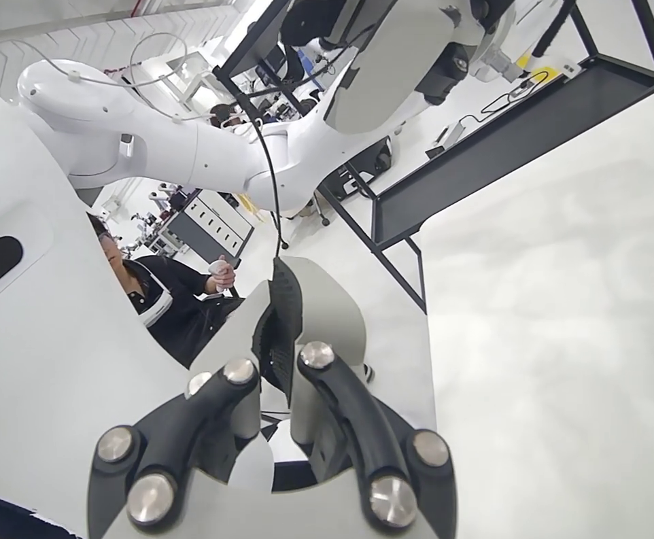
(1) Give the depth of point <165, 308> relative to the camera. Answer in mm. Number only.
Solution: 1036
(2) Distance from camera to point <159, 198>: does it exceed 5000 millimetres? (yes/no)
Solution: no
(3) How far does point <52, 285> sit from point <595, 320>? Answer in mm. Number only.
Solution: 472
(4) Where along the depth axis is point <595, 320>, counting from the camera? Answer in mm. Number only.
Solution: 325
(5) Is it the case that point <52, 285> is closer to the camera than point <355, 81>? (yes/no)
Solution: no
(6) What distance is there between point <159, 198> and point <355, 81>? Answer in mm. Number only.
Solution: 3911
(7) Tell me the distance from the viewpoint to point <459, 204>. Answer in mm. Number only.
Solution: 561
